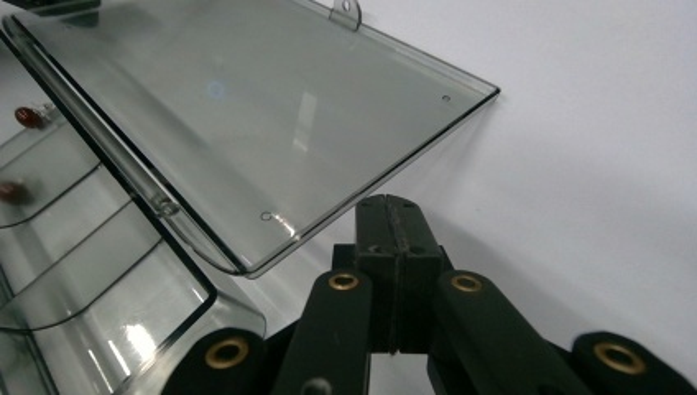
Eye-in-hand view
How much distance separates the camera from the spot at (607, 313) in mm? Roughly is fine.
105
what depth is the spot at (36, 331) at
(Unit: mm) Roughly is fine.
130
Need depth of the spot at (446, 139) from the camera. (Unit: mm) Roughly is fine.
144
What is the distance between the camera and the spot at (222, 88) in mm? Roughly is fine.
180
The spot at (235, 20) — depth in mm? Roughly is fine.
208
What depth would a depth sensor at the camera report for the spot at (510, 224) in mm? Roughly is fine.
123
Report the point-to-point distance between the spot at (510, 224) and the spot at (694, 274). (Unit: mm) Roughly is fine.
52
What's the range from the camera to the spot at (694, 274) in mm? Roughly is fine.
106
